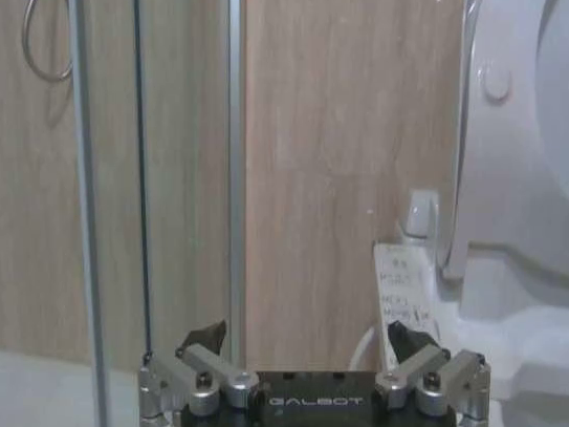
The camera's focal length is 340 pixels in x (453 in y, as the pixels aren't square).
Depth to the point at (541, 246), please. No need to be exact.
Close to 41 centimeters.
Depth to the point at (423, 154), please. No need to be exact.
Close to 76 centimeters.
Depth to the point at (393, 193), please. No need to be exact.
Close to 77 centimeters.
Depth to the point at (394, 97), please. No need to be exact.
Close to 76 centimeters.
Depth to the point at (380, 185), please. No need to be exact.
Close to 77 centimeters.
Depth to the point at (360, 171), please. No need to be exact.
Close to 78 centimeters.
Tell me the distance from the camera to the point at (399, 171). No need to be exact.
I'd say 77 centimeters.
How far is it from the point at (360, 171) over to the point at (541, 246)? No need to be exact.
Roughly 41 centimeters.
